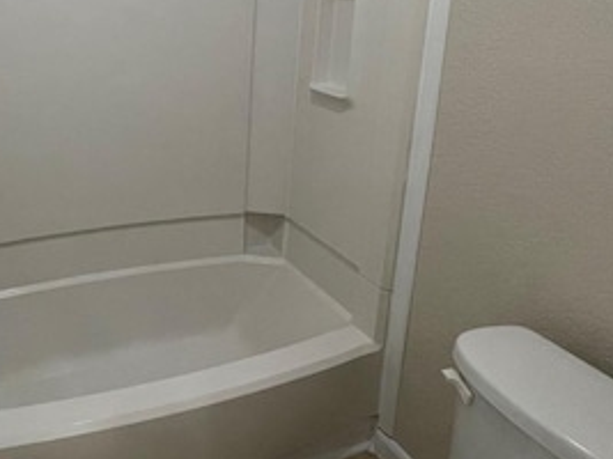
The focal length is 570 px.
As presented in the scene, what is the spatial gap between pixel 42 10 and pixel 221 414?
132 centimetres

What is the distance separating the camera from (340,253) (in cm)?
206

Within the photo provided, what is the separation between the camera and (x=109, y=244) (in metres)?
2.11

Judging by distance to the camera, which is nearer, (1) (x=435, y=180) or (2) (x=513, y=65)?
(2) (x=513, y=65)

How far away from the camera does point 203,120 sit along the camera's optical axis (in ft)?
6.86

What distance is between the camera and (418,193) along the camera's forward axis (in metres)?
1.76

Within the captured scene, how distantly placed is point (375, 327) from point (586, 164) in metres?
0.80

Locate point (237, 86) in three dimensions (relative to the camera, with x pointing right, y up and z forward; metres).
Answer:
(-0.26, 0.54, 2.11)

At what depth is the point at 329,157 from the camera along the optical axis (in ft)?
6.72

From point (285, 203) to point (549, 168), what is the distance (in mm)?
1069

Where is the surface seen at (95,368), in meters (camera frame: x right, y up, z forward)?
(-0.80, -0.51, 2.12)

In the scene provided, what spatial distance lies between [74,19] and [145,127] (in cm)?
47

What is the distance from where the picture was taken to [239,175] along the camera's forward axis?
2.26 metres

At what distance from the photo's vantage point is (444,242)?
172 cm

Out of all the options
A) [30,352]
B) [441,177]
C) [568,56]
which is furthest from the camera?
[30,352]

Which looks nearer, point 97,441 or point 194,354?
point 97,441

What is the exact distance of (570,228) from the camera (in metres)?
1.43

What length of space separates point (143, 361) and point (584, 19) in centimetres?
175

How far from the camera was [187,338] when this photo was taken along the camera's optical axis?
2323 millimetres

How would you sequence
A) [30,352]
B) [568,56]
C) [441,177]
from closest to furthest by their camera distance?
[568,56] < [441,177] < [30,352]

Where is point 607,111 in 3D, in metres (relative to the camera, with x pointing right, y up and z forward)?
(0.56, 0.25, 1.31)

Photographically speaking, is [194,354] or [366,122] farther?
[194,354]

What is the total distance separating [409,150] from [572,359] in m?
0.62
